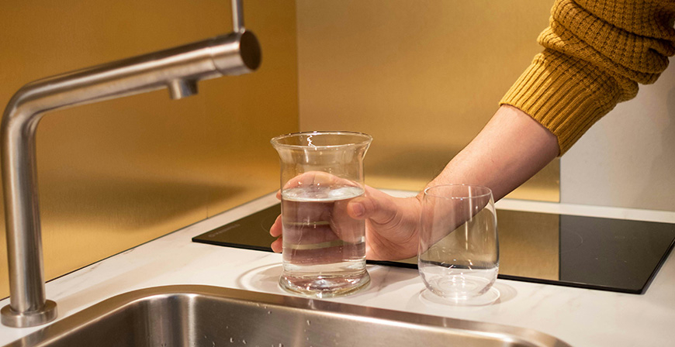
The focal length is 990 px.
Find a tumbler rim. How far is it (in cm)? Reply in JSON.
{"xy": [289, 135], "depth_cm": 92.7}
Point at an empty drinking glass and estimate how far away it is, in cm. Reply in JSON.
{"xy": [458, 242], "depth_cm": 85.5}
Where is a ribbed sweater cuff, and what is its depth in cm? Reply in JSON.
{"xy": [563, 94], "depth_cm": 100.1}
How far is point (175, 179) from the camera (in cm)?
114.7
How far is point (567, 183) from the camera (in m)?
1.282
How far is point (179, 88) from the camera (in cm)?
74.8
